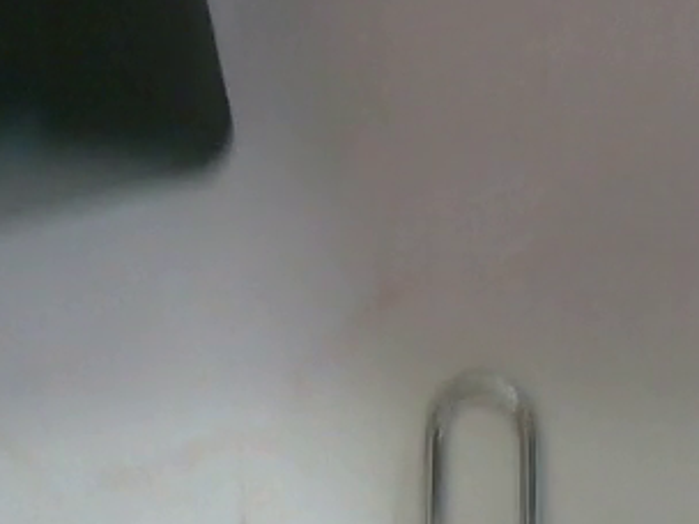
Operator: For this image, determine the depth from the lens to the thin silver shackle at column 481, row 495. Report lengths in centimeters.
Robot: 19.0 cm.
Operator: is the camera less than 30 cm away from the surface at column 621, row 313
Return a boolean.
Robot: True
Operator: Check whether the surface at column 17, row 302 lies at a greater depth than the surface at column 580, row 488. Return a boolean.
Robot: True
